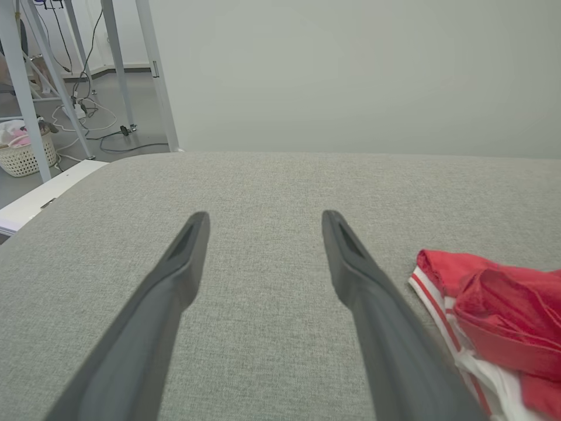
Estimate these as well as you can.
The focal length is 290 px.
> Distance between the spot at pixel <529, 316> and the woven basket at pixel <20, 154> please
Measure in centimetres.
155.8 centimetres
> Distance from camera: which is greater, the spot at pixel <529, 316> or the spot at <345, 276>?
the spot at pixel <529, 316>
> Estimate the camera's range to the woven basket at pixel <20, 154>. Measure in centimetres.
107.0 centimetres
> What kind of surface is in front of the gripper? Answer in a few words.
A plain grey, fabric-like tabletop
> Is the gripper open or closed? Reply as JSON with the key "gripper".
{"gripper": "open"}
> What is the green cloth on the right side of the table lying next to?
The cloth on the right is red with some white, not green, and it lies by the right gripper finger.
